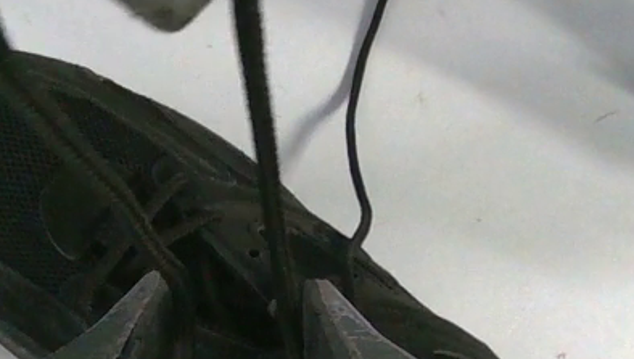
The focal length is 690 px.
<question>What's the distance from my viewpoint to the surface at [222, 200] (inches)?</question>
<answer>7.8 in</answer>
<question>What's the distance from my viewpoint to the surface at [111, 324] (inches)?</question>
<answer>4.3 in</answer>
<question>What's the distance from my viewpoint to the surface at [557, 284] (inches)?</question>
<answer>12.6 in</answer>
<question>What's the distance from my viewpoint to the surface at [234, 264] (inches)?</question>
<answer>7.4 in</answer>
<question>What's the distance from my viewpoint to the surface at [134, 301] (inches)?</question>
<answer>4.8 in</answer>
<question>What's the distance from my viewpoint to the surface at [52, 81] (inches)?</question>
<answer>8.3 in</answer>
